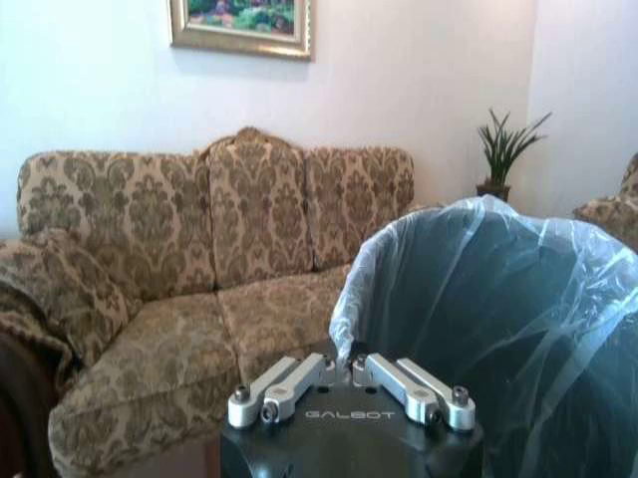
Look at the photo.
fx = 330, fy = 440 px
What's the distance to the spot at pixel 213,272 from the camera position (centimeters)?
approx. 160.8 cm
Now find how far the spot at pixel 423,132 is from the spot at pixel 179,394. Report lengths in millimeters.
approx. 2129 mm
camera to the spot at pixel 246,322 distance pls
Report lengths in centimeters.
approx. 128.6 cm
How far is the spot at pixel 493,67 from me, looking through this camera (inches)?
approx. 106.3 in
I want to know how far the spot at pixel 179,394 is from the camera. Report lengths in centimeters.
approx. 102.2 cm
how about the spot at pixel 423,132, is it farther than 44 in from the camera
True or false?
true
